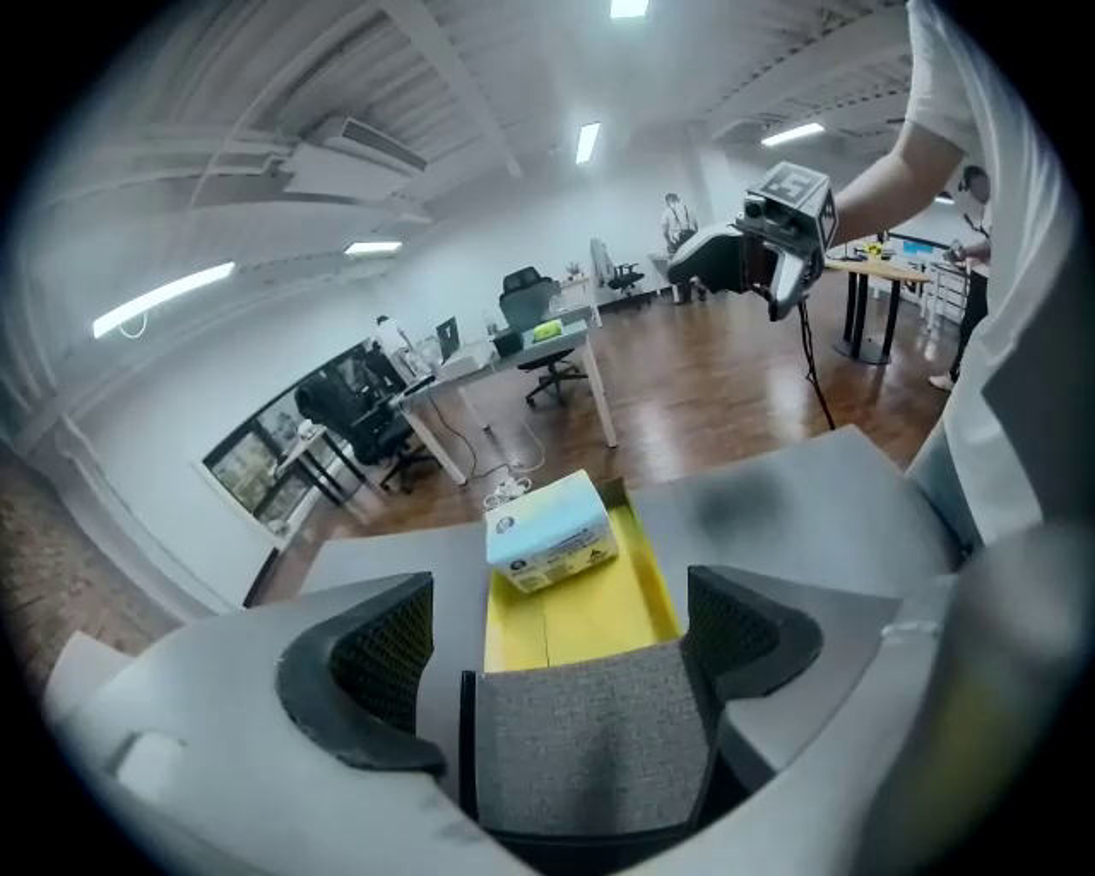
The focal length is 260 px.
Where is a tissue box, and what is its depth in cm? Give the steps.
Location: (550, 534)
Edges: (488, 561), (604, 510)
Size in the image = sqrt((604 - 488)**2 + (561 - 510)**2) = 127 px
True size ~ 12.7 cm
Distance from the camera = focal length * true size / size in the image = 260 * 12.7 / 127 = 26.0 cm
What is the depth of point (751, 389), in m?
1.50
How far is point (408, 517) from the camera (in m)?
1.72
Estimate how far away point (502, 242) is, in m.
3.45
